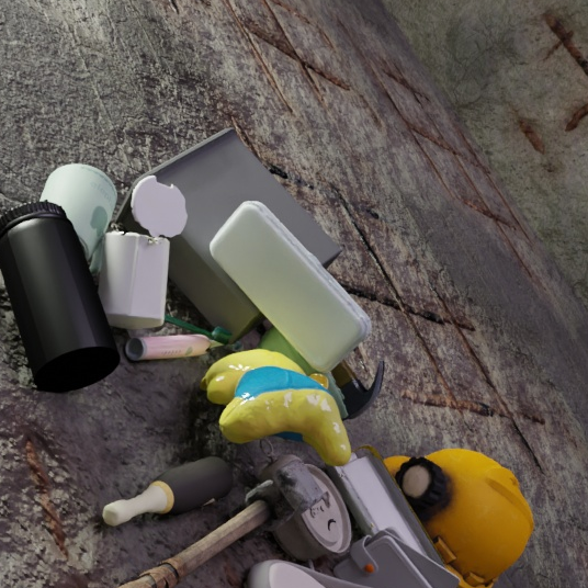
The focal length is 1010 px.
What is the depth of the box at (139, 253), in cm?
110.7
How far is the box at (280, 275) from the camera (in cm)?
118.4
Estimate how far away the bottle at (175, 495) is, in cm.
98.3
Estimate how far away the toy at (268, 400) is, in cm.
109.6
